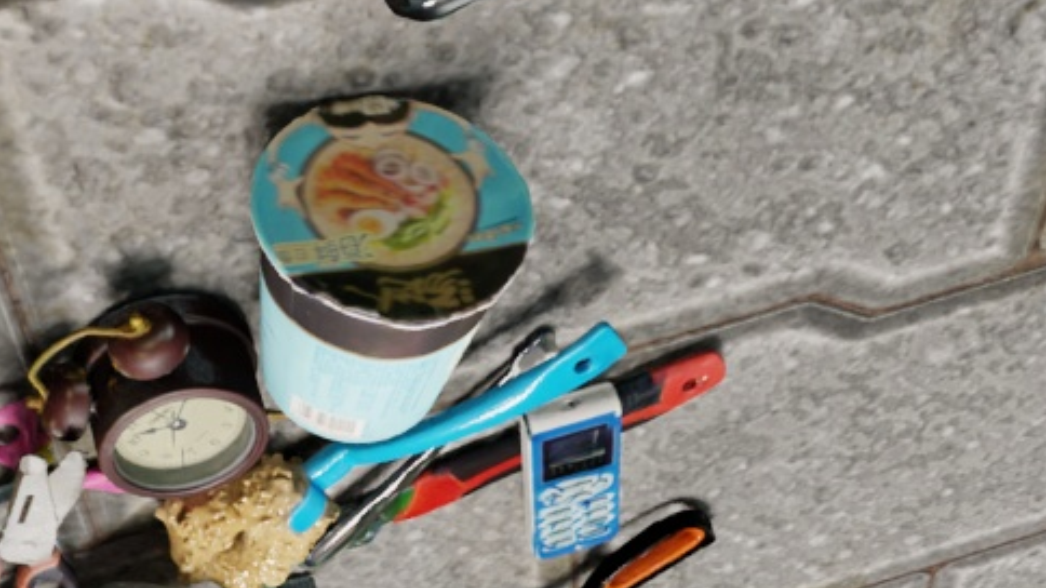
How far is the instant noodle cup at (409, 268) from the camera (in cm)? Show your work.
Edge pixels: (383, 94), (383, 440)
Physical size parallel to the image plane ≈ 14.2 cm
Size in pixels = 440 - 94 = 346 px
Focal length ≈ 1980 px
Depth = focal length * physical size / size in pixels = 1980 * 14.2 / 346 = 81.3 cm
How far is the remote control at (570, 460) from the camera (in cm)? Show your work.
Edge pixels: (568, 395), (584, 550)
Physical size parallel to the image plane ≈ 7.9 cm
Size in pixels = sqrt((584 - 568)^2 + (550 - 395)^2) = 156 px
Depth = focal length * physical size / size in pixels = 1980 * 7.9 / 156 = 100.3 cm
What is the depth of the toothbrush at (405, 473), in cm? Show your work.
Edge pixels: (307, 565), (559, 343)
Physical size parallel to the image plane ≈ 16.6 cm
Size in pixels = sqrt((559 - 307)^2 + (565 - 343)^2) = 336 px
Depth = focal length * physical size / size in pixels = 1980 * 16.6 / 336 = 97.8 cm
